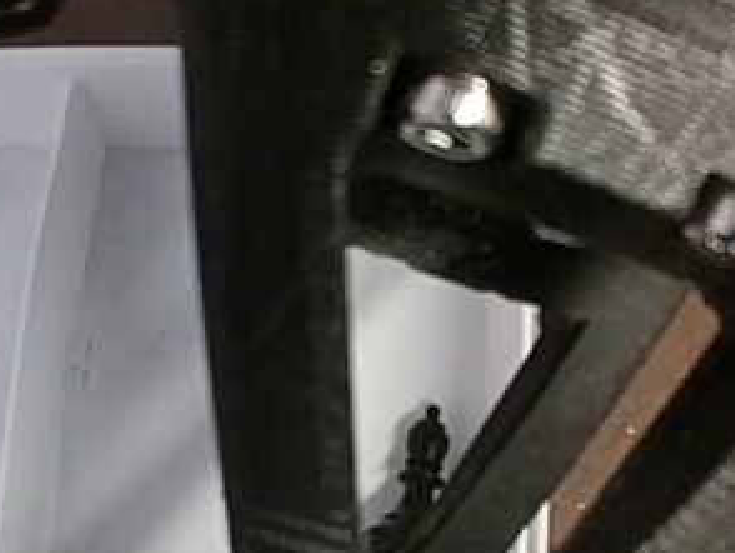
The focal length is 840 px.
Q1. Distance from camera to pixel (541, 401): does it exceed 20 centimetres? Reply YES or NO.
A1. NO

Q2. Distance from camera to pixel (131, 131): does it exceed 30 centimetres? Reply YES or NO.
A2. NO

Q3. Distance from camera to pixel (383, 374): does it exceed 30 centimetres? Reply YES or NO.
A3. NO

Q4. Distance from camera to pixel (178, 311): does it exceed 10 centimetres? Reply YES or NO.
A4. YES

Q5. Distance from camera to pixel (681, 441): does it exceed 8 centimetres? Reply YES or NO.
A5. NO

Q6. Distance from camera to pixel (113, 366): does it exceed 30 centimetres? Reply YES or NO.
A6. NO

